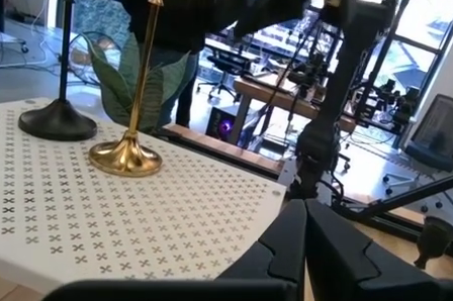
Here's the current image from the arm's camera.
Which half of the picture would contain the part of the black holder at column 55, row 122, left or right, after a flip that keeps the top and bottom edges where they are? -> right
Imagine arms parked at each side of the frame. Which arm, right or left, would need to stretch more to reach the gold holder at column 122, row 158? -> right
